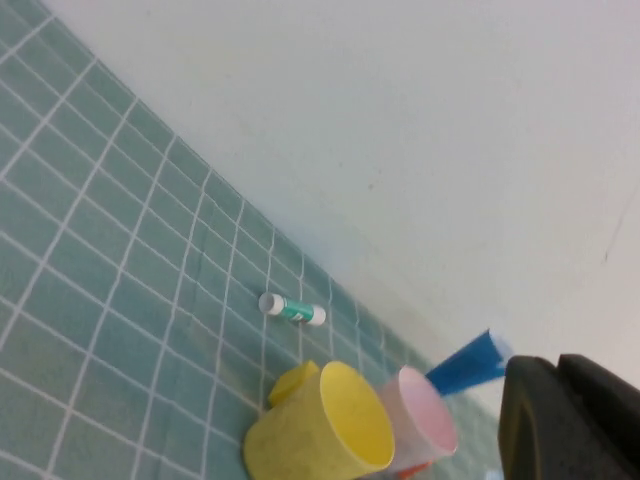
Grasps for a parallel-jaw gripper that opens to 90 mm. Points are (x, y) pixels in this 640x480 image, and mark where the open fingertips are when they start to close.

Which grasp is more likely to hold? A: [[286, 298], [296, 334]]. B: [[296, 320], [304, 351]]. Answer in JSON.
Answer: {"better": "A", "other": "finger_hits_object"}

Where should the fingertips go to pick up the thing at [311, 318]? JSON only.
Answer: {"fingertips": [[289, 296], [296, 339]]}

